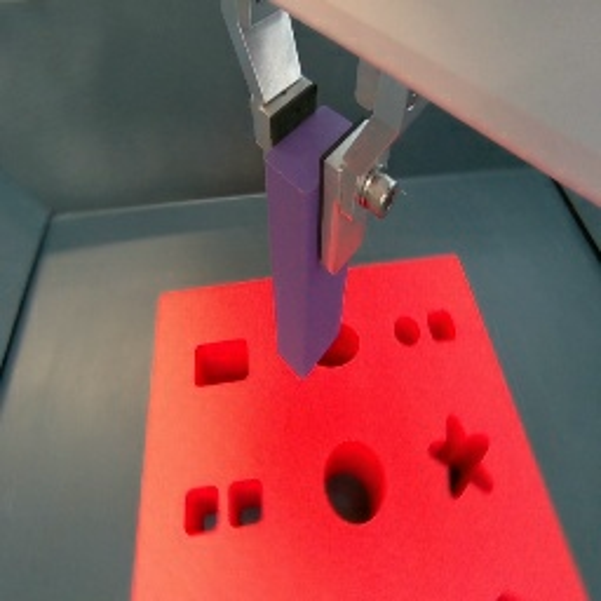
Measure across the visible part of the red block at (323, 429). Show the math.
Physical span ~ 22.7 cm
Edges: (149, 429), (522, 429)
Apparent span = 522 - 149 = 373 px
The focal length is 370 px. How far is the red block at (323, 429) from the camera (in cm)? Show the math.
Depth = focal length * physical span / apparent span = 370 * 22.7 / 373 = 22.5 cm
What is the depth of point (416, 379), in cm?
23.6
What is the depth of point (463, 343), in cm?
24.7
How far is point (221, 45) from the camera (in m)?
0.307
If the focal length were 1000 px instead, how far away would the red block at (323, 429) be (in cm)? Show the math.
Depth = focal length * physical span / apparent span = 1000 * 22.7 / 373 = 60.9 cm
